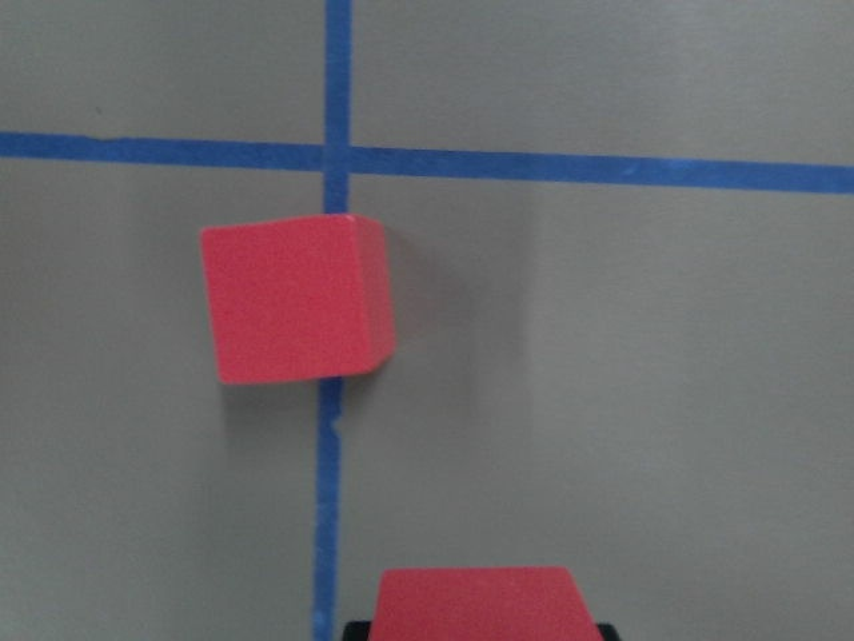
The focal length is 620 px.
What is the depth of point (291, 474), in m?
0.251
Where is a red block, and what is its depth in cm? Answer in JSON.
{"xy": [298, 286], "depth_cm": 19.2}
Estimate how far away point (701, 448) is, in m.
0.233
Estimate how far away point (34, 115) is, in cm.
24.7
